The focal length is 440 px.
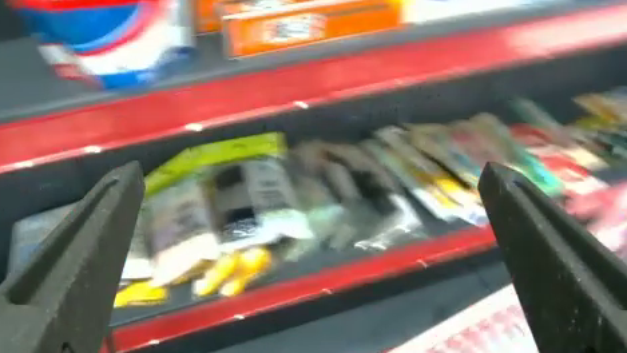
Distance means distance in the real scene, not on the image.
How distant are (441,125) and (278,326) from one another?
576mm

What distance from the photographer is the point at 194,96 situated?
387 mm

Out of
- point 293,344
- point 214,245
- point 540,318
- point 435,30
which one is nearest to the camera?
point 540,318

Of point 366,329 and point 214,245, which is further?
point 366,329

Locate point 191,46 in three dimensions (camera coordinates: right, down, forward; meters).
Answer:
(-0.117, -0.125, 0.423)

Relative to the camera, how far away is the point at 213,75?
1.275 ft

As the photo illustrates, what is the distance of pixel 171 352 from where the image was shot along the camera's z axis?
3.172 ft

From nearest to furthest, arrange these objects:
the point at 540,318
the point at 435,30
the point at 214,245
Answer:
the point at 540,318, the point at 435,30, the point at 214,245

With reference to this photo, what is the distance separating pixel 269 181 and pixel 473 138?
449 millimetres

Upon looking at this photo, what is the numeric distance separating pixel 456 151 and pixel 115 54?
680 millimetres

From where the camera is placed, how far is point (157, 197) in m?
0.735

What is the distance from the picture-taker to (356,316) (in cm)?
104.9

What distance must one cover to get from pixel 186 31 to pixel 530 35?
1.162ft

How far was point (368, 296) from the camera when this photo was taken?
3.539 ft

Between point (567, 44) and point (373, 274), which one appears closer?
point (567, 44)

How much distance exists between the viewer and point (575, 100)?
1086 millimetres

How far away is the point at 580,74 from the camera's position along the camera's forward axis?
3.520ft

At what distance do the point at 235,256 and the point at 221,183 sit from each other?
12.4 cm

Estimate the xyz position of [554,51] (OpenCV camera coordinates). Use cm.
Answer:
(25.8, -13.5, 51.1)

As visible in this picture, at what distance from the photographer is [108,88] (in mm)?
370

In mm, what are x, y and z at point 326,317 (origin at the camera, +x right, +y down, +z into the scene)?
(29, 331, 1041)

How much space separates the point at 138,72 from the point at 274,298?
0.441 metres

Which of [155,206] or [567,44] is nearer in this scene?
[567,44]
